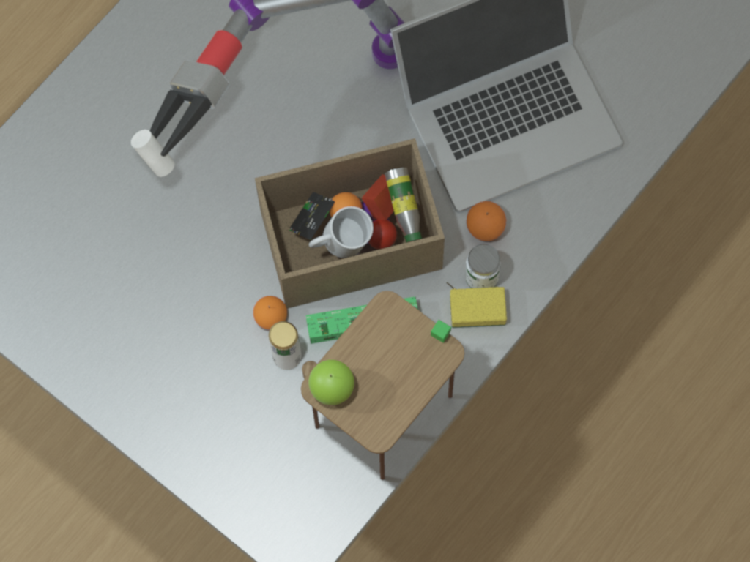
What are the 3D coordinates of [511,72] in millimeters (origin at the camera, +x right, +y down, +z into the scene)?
(262, -399, 3944)

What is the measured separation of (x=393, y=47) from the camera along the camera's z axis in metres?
3.902

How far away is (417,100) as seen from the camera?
391.3cm

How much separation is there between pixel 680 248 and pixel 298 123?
1101 mm

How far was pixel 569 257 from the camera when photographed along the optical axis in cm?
383.4

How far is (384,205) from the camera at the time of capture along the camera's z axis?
3755 millimetres

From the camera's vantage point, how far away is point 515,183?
3.870m

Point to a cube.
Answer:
[441,331]

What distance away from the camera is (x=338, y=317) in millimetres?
3762

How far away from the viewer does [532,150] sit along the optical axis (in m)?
3.892

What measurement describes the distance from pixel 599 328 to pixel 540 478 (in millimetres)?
367

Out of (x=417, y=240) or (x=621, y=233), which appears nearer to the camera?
(x=417, y=240)

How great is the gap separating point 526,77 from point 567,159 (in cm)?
18.5

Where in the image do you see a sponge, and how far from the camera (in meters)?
(477,307), 3.768 meters

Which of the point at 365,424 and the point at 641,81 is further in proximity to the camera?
the point at 641,81

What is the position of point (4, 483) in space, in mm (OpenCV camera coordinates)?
(-803, 438, 4457)

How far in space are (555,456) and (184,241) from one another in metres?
1.067

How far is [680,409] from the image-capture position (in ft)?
14.745

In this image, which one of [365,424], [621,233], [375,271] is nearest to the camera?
[365,424]
